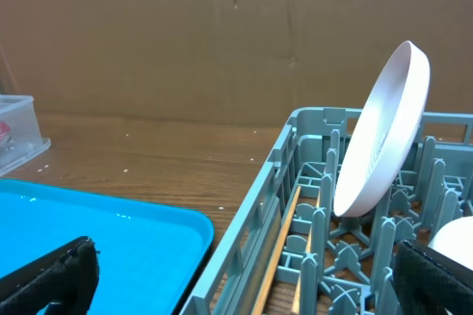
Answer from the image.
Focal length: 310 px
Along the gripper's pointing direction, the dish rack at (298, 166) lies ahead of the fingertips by 31.5 cm.
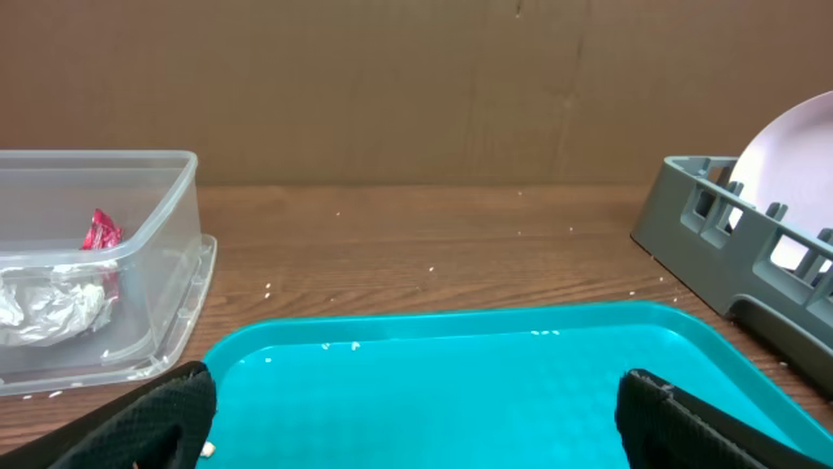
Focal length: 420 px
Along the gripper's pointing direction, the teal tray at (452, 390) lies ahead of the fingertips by 15.4 cm.
